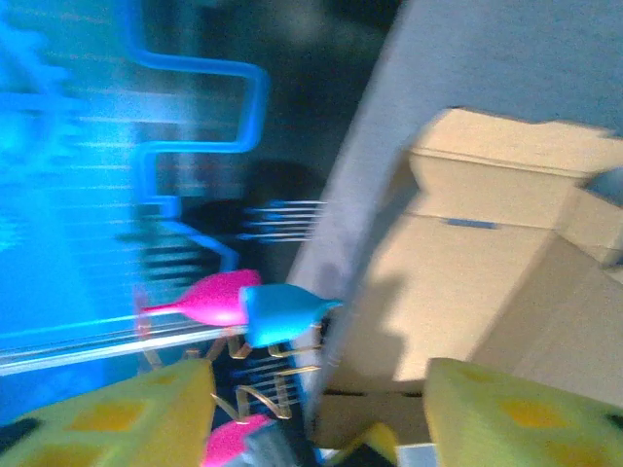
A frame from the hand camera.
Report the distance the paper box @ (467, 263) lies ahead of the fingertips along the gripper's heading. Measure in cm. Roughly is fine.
16 cm.
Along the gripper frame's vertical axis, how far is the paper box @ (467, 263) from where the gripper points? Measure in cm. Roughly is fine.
Down 6 cm.
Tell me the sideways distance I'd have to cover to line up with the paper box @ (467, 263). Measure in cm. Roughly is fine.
Right 11 cm.
